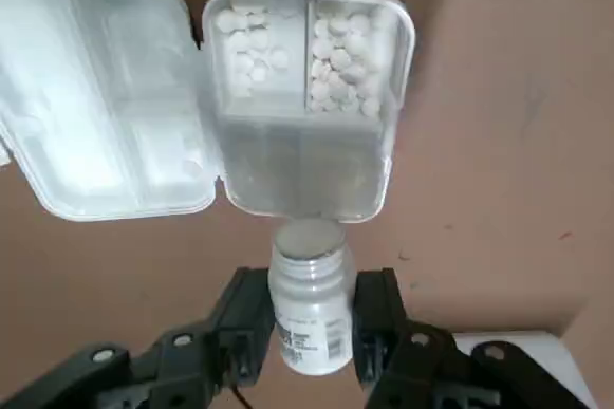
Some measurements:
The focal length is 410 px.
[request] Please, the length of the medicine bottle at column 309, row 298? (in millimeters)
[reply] It comes to about 53mm.
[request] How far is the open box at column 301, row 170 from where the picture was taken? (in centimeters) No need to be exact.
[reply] 18cm, roughly.
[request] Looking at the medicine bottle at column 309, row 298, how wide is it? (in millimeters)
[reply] I'd estimate 26mm.
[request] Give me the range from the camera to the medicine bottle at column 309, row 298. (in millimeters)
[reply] Approximately 121mm.
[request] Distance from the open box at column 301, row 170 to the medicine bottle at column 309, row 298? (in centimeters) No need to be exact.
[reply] I'd say 7cm.
